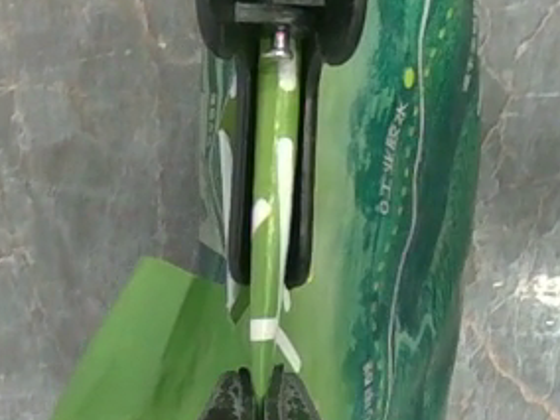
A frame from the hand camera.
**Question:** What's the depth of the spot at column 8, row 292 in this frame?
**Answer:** 365 mm

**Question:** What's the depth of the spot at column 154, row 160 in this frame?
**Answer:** 347 mm

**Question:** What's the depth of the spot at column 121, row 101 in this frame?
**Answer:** 347 mm

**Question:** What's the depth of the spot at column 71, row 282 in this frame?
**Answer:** 360 mm

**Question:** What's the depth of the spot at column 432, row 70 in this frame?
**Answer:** 199 mm

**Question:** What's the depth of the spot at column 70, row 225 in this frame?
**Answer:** 357 mm

